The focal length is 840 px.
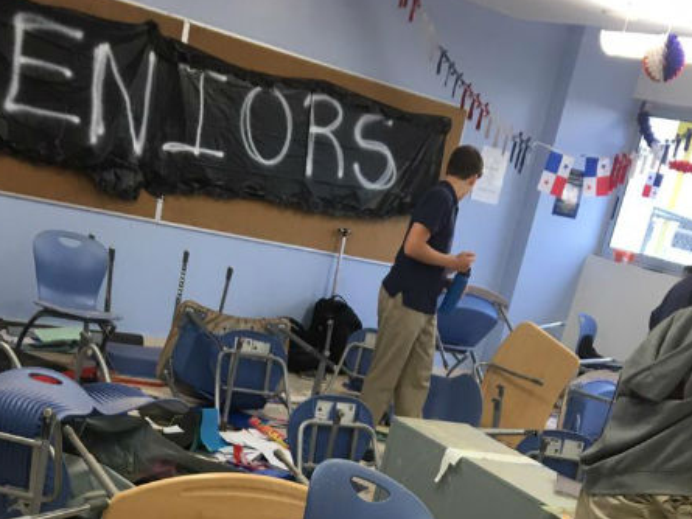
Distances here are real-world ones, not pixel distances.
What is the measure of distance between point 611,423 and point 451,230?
1760mm

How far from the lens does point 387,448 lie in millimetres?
2823

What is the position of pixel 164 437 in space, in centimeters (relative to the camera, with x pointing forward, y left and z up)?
(323, 70, -68)

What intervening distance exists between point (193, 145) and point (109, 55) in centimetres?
75

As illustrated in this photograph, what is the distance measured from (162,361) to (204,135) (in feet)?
5.27

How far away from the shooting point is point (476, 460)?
8.33ft

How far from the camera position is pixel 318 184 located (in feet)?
19.5

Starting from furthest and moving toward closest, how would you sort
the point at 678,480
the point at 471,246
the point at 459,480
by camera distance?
1. the point at 471,246
2. the point at 459,480
3. the point at 678,480

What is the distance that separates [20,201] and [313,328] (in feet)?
7.07

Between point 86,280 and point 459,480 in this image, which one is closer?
point 459,480

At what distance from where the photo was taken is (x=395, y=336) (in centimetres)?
368

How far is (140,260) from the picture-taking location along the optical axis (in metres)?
5.36

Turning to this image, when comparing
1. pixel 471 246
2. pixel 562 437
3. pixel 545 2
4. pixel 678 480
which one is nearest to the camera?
pixel 678 480

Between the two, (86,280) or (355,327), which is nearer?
(86,280)

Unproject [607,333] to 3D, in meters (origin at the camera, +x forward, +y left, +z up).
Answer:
(7.22, -2.27, -0.64)

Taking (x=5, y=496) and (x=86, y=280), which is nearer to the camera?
(x=5, y=496)

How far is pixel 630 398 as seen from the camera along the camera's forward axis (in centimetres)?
199

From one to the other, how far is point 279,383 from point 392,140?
2.57 metres

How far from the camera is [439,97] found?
6.38 meters

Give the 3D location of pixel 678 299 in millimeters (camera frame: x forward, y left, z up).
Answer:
(2304, -924, -110)

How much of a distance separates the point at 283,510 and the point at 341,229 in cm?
441

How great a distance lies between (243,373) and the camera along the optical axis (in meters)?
4.16

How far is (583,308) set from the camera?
7.40 m
